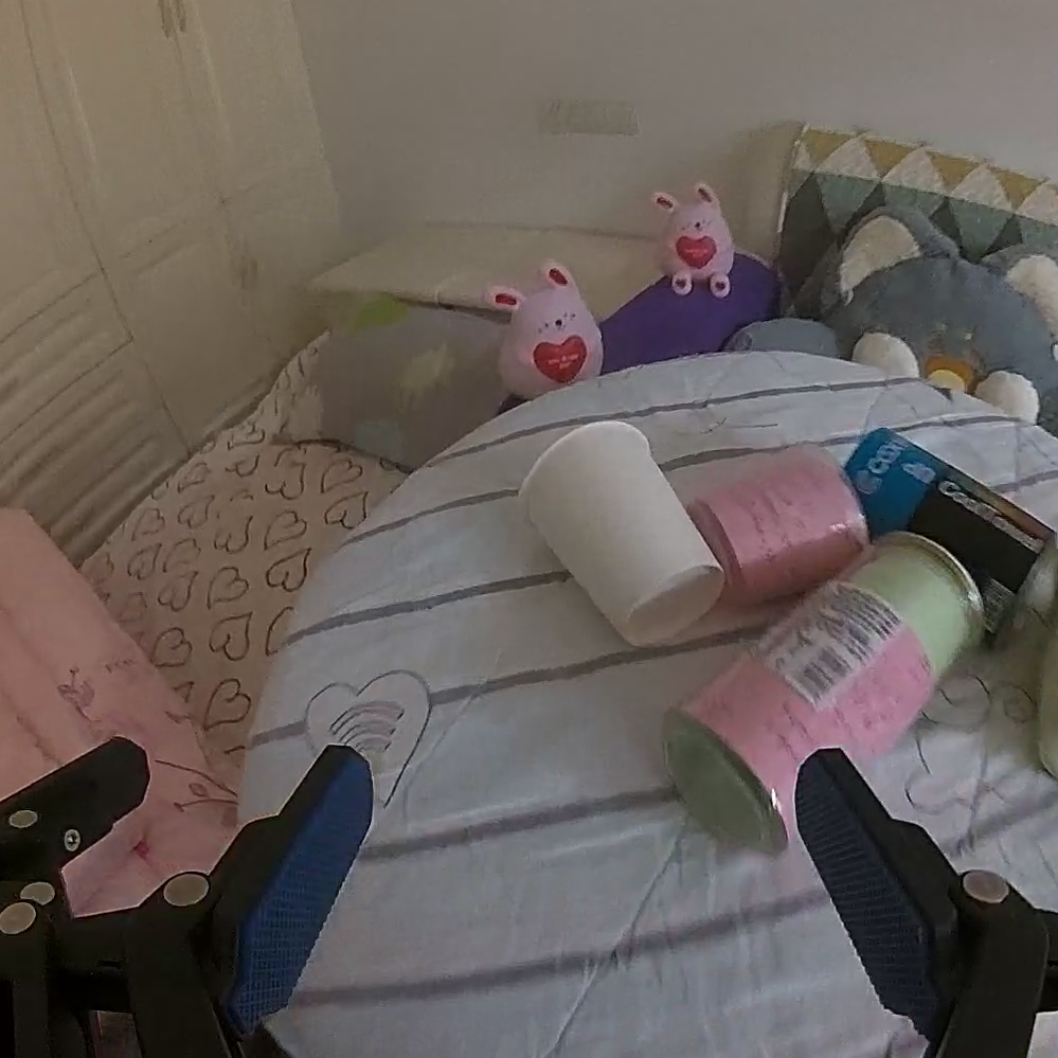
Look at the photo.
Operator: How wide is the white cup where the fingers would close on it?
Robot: 0.059 m, roughly.
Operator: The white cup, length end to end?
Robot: Looks like 0.103 m.
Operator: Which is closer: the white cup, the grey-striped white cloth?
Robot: The grey-striped white cloth is in front.
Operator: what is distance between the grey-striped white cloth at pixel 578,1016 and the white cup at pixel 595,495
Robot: Around 0.212 m, point to point.
